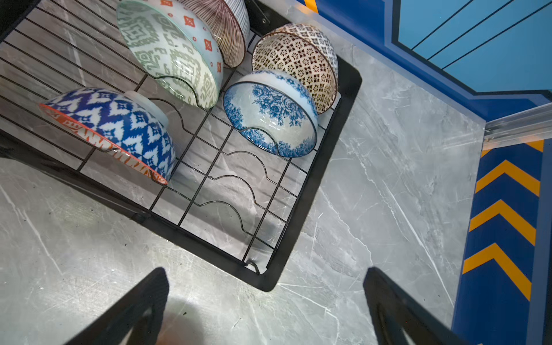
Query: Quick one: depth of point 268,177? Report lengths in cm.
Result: Maybe 28.8 centimetres.
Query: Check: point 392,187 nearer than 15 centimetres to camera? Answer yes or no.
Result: No
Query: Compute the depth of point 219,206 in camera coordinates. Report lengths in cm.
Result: Approximately 26.9 centimetres.
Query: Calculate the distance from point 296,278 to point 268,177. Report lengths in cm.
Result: Somewhere around 14.1 centimetres.
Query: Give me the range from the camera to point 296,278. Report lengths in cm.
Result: The camera is 27.9 centimetres from point 296,278.
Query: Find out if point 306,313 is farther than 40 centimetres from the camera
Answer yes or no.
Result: No
